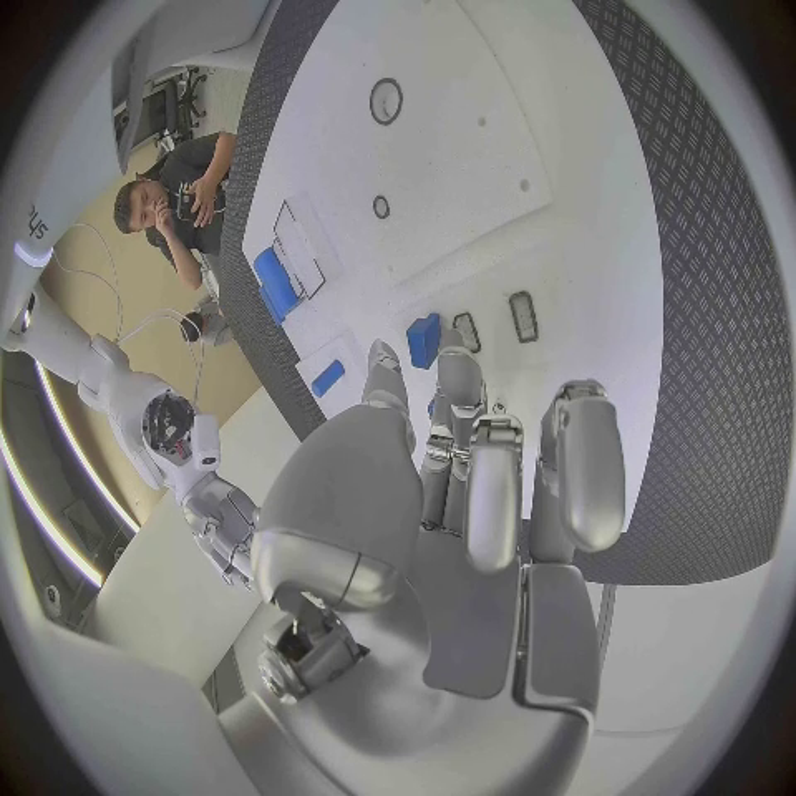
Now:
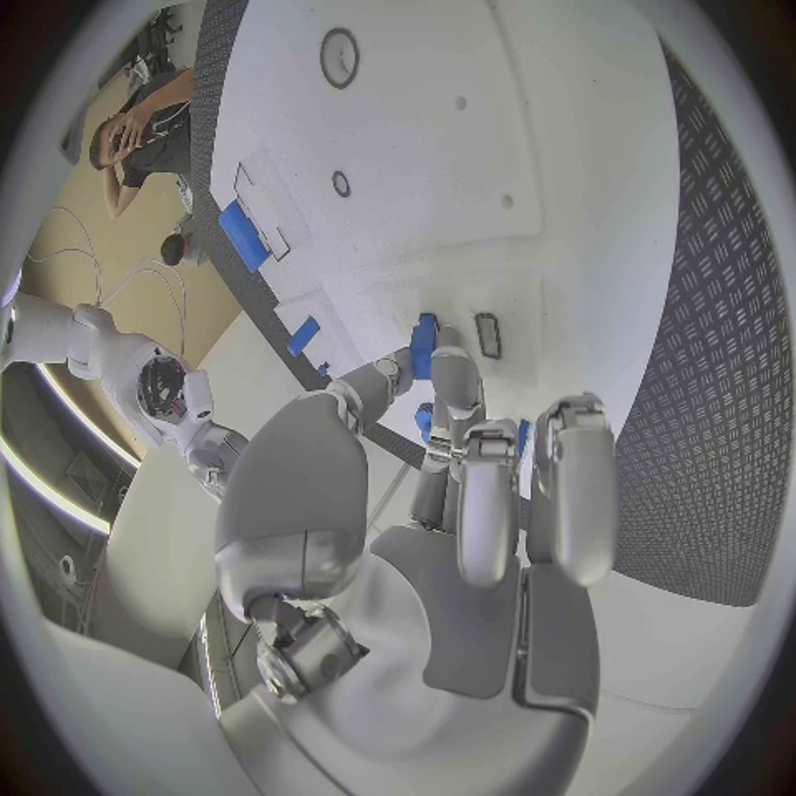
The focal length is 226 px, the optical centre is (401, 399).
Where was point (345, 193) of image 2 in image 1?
[385, 214]
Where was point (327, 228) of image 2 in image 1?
[362, 257]
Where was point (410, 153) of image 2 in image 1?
[443, 166]
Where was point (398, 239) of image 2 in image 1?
[434, 245]
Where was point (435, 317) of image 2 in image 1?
[469, 317]
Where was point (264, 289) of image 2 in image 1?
[287, 349]
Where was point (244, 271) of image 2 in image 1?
[270, 328]
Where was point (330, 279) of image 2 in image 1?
[361, 313]
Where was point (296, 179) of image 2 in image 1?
[334, 215]
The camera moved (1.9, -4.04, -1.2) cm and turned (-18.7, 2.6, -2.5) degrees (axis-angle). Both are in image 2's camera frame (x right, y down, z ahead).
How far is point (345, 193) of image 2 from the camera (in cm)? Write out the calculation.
Match in image 1: (385, 214)
Lens distortion: too large to triangulate
Depth ≈ 9.9 cm
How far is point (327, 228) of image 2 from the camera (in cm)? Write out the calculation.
Match in image 1: (362, 257)
Lens distortion: too large to triangulate
Depth ≈ 13.2 cm
